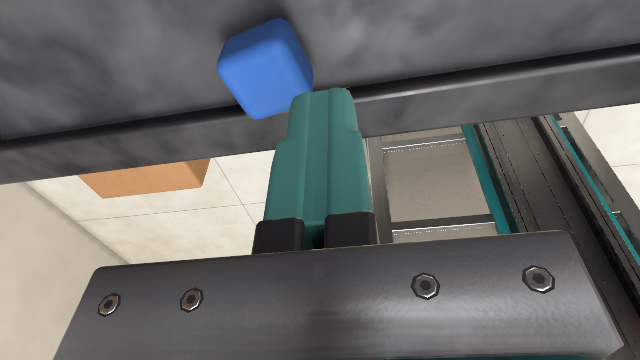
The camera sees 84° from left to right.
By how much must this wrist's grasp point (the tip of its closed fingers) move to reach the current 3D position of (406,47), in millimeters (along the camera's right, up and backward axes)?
(49, 64, -88)

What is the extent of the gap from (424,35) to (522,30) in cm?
5.6

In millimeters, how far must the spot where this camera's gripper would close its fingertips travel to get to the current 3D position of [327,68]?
115

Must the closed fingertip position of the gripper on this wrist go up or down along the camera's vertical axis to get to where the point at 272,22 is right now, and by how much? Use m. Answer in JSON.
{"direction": "up", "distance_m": 0.070}

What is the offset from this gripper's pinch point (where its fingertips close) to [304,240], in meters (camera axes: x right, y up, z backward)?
(-0.007, -0.031, 0.049)

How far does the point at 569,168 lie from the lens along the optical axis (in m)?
0.766

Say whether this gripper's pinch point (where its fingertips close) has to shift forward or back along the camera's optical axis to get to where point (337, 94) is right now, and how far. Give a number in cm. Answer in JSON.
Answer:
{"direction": "back", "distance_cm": 1.9}

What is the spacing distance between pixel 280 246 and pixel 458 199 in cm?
113.6

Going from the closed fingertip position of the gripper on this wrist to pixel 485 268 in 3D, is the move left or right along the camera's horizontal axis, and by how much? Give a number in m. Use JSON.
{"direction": "right", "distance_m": 0.024}

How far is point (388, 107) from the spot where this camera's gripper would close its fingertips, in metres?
0.117

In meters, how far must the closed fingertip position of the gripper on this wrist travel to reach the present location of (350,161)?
0.041

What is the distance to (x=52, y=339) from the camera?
5.915 ft

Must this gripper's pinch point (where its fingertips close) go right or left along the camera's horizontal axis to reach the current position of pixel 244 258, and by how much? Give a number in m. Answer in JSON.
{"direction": "left", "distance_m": 0.019}

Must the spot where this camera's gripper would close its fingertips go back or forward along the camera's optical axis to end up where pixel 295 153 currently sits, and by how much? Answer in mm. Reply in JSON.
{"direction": "back", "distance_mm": 33}

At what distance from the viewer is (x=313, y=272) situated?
67mm

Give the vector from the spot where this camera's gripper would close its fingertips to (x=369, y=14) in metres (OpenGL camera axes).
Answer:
(0.025, 0.077, -0.074)

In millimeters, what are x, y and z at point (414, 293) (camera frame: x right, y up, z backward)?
(16, -19, -60)

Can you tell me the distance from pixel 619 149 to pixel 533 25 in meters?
1.691

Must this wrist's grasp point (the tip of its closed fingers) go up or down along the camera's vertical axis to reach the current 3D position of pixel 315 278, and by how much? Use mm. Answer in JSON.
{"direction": "down", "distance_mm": 35}

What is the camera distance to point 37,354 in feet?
5.643
